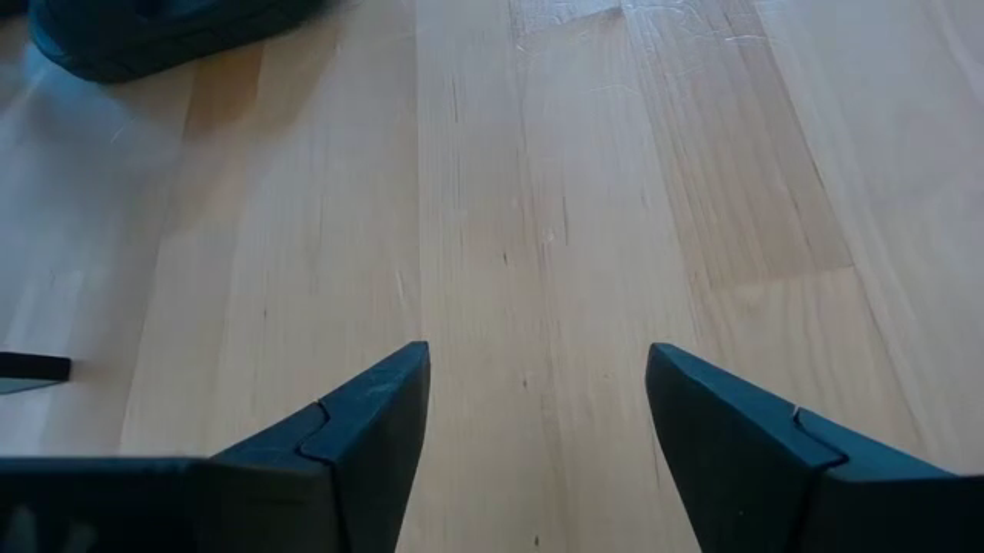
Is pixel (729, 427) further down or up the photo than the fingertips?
Pixel (729, 427) is further down in the photo.

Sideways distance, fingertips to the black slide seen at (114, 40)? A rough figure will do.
233 mm left or so.

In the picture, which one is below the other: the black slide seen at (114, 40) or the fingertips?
The fingertips appear below the black slide seen at (114, 40) in the picture.

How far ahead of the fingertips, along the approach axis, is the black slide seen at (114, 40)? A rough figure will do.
Roughly 220 mm.

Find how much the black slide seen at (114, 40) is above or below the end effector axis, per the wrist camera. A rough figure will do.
Move 89 mm up.

